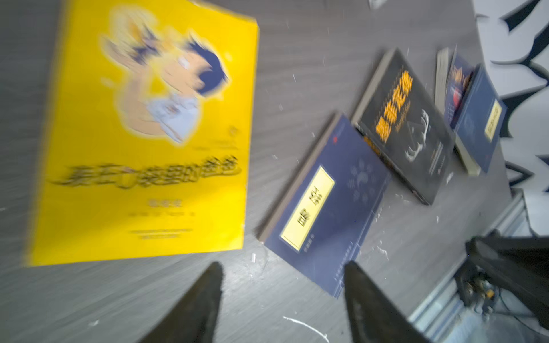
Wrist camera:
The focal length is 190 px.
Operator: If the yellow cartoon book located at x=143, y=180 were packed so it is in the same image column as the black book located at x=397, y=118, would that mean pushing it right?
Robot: yes
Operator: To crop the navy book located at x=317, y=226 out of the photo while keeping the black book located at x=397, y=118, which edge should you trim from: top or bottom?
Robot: bottom
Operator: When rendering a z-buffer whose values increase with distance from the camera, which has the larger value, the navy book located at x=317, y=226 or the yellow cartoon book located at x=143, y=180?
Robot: the navy book
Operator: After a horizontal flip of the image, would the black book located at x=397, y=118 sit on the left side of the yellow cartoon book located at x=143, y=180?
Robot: yes
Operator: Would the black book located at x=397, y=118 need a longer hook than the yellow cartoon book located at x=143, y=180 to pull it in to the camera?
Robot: yes
